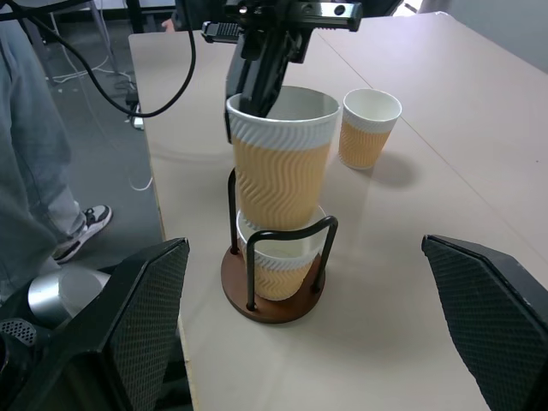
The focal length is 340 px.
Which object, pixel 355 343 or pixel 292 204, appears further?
pixel 355 343

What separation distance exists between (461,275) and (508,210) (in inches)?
17.14

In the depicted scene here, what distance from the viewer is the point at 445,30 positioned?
32.89 inches

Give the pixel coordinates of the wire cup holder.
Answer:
[258,311]

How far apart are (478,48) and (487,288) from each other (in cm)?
91.6

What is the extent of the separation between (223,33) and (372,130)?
226 millimetres

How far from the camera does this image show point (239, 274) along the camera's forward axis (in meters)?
0.334

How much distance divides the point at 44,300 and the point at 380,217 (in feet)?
1.379

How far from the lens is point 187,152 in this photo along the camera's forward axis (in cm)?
45.8

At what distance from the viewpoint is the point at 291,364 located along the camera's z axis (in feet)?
0.955

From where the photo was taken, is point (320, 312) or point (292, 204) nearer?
point (292, 204)

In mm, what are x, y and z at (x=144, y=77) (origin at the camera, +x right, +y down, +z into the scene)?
(-217, -222, 579)

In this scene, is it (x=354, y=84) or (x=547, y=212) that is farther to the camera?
(x=354, y=84)

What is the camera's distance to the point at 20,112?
0.703 m

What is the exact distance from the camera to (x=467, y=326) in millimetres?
81

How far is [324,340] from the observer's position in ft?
1.005

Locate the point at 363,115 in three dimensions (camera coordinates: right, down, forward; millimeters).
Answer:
(126, -122, 454)

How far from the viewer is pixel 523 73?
2.326 ft
